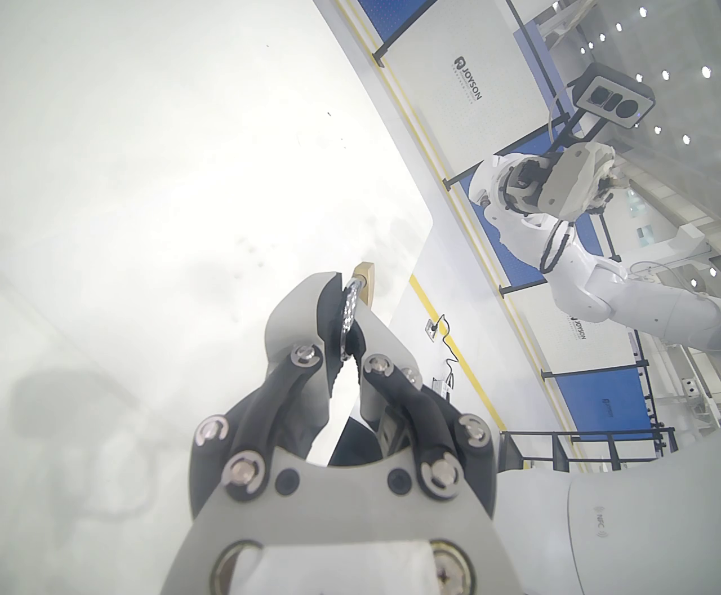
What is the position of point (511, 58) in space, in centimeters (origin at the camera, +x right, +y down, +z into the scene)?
(132.9, -197.7, 207.4)

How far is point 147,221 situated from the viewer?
0.213m

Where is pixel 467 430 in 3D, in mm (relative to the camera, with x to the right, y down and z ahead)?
(33, 37, 74)

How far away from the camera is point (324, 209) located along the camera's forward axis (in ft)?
1.272

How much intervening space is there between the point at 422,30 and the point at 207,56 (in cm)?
293.7

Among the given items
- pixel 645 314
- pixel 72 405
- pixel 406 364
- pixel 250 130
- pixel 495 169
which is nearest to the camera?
pixel 406 364

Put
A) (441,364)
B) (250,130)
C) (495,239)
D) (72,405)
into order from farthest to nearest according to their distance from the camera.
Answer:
(495,239)
(441,364)
(250,130)
(72,405)

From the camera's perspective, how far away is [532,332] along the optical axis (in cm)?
334.7

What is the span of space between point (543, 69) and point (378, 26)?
150.7 cm

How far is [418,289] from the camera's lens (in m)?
1.857

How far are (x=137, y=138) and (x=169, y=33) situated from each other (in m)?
0.155

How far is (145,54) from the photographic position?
24.0cm

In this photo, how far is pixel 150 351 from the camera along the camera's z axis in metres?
0.194

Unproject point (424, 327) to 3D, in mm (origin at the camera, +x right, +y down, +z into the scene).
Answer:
(491, 200, 1776)

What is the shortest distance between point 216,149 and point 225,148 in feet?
0.037

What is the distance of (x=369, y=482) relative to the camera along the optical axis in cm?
6.3

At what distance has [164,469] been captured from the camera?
7.14 inches

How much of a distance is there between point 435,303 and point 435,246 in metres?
0.584

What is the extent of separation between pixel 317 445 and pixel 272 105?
433 mm

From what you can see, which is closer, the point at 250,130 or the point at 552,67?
the point at 250,130

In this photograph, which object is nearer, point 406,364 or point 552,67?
point 406,364

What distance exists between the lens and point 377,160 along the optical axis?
0.558 meters

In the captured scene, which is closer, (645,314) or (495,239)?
(645,314)
